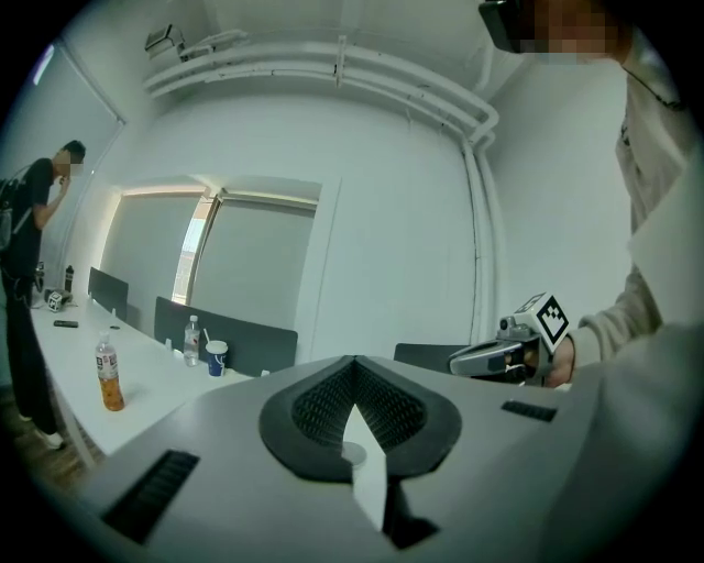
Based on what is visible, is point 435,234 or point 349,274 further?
point 435,234

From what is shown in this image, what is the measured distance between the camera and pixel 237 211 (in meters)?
0.92

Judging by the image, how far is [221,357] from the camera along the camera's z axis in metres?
0.53

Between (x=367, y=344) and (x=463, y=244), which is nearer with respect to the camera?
(x=367, y=344)

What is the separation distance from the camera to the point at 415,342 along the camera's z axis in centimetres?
87.0

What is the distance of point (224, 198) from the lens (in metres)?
0.90

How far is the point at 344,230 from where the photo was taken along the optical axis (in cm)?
86.0

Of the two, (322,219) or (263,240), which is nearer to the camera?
(322,219)

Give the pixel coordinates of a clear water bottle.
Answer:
(193, 342)

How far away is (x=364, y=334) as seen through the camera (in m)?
0.81

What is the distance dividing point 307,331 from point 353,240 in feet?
1.70

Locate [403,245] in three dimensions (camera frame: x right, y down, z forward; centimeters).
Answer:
(28.5, -19.7, 92.5)

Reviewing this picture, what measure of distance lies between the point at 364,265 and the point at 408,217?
1.416ft

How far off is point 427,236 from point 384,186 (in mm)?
417

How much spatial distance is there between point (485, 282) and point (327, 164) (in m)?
1.25

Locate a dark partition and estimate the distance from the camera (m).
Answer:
(248, 344), 0.613 m

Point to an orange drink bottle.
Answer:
(108, 377)

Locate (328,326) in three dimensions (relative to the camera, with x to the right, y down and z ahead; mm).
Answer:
(-123, 224, 781)

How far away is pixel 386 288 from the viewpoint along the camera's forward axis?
871mm

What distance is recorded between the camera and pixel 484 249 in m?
0.96
